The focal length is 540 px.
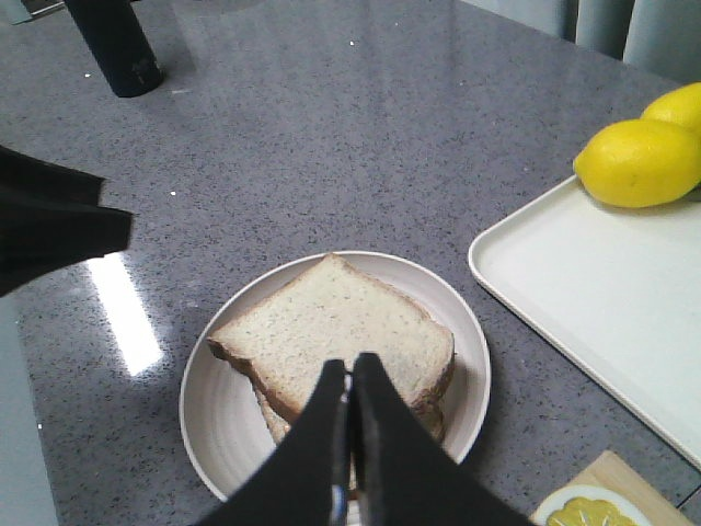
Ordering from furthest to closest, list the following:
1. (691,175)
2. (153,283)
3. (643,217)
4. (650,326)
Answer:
1. (153,283)
2. (643,217)
3. (691,175)
4. (650,326)

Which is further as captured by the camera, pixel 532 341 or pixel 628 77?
pixel 628 77

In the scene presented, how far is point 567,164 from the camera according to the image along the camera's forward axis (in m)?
0.481

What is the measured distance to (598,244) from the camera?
1.335 feet

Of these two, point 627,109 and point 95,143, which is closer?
point 627,109

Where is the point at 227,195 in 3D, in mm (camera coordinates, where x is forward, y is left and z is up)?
(532, 118, 54)

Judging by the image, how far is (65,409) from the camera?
388mm

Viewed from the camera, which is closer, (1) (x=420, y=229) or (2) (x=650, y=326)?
(2) (x=650, y=326)

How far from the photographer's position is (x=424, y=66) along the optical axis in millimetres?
650

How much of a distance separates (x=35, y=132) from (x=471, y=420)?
0.648 metres

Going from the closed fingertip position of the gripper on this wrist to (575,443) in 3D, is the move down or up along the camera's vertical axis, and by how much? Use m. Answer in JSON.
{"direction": "down", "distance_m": 0.078}

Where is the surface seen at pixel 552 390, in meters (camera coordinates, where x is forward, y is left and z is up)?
(0.334, -0.127, -0.086)

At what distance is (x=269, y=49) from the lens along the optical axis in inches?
29.55

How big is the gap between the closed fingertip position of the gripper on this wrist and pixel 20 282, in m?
0.204

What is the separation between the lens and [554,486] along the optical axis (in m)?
0.296

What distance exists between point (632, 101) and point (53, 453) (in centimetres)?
57.6

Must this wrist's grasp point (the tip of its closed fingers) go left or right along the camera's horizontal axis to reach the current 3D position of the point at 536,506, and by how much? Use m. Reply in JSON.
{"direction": "right", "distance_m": 0.098}

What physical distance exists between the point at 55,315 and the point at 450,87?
0.456 meters

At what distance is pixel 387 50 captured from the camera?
0.693 metres

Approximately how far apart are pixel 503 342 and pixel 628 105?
308 mm

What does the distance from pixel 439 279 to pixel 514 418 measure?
0.329ft

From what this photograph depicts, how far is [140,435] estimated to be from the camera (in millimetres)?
364

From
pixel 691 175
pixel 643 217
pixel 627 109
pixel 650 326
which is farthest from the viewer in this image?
pixel 627 109

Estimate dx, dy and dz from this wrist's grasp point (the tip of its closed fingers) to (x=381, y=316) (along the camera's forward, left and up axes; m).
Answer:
(0.217, -0.018, -0.009)

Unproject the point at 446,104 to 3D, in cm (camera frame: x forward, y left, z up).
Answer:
(58.4, -10.7, 15.7)

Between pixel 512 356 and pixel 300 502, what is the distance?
0.316 metres

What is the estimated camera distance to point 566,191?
1.458 ft
